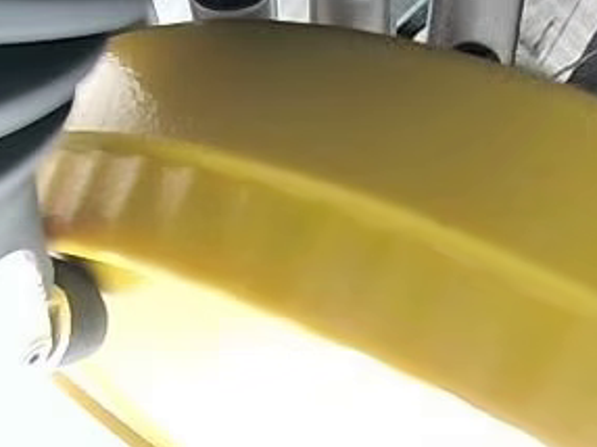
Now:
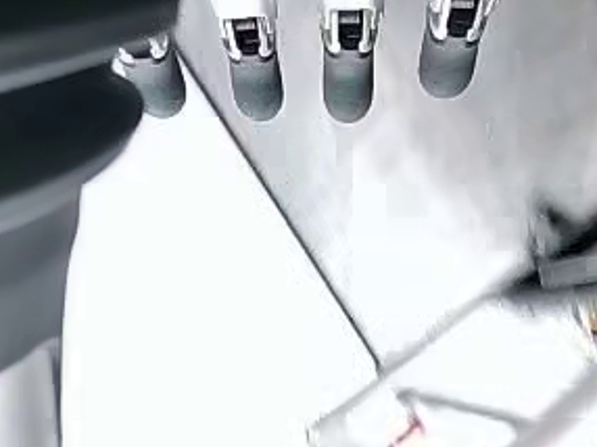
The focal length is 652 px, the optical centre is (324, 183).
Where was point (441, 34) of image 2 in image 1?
moved
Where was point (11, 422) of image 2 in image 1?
on the gripper
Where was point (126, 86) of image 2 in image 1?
on the gripper
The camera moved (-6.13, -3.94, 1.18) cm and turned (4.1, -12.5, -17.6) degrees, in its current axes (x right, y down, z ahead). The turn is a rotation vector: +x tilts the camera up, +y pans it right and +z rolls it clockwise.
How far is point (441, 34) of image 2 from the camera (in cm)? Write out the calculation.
Match in image 1: it moved, so can't triangulate
Depth by eye ≈ 14.7 cm
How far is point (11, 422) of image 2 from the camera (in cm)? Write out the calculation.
Match in image 1: it moves with the camera, so can't triangulate
Depth by eye ≈ 7.5 cm
